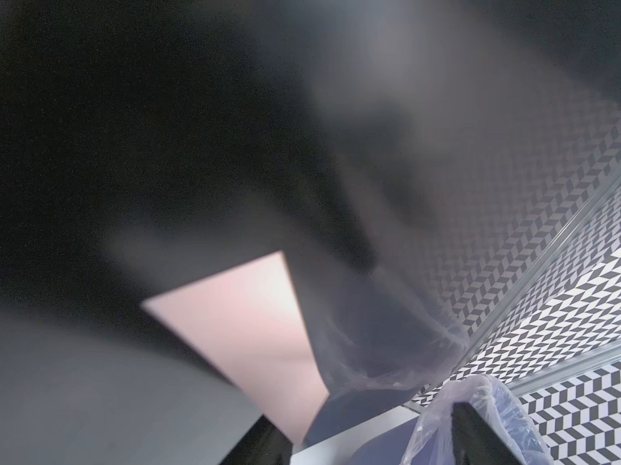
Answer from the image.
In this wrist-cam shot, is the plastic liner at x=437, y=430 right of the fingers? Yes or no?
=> Yes
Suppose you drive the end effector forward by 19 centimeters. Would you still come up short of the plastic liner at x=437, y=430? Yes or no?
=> No
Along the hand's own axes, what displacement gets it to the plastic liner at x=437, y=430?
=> Right by 10.3 centimeters, down by 23.6 centimeters, forward by 13.4 centimeters
